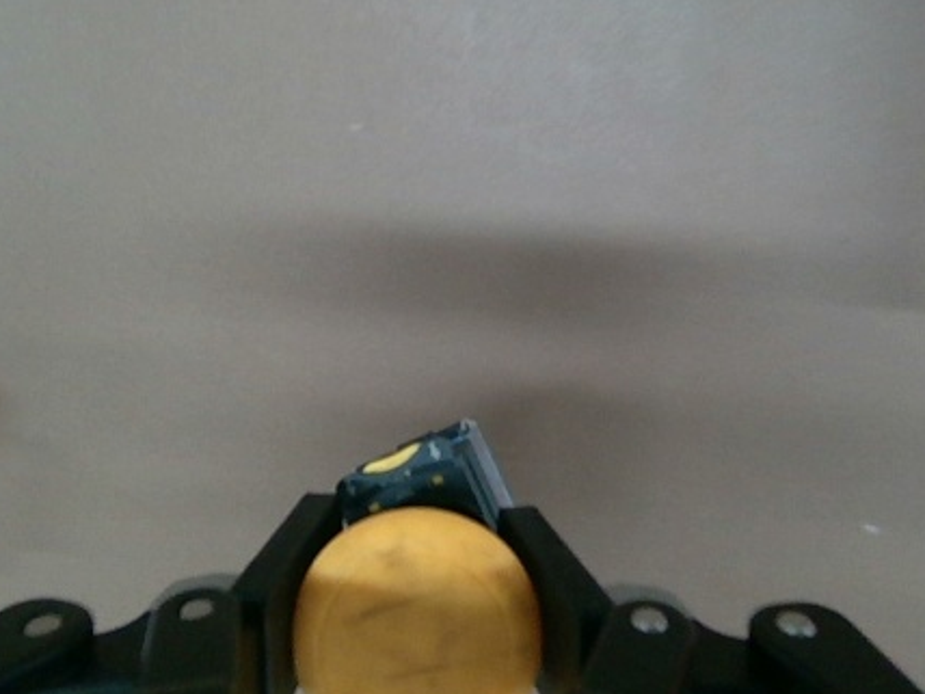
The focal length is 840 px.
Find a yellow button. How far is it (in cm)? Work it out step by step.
Pixel: (418, 610)
Edges: (295, 632), (539, 632)
Apparent span = 539 − 295 = 244 px
Physical span ≈ 3.8 cm
Depth = focal length × physical span ÷ apparent span = 840 × 3.8 ÷ 244 = 13.1 cm
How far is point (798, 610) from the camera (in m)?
0.111
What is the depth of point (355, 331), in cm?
31.2
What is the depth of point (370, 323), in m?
0.311
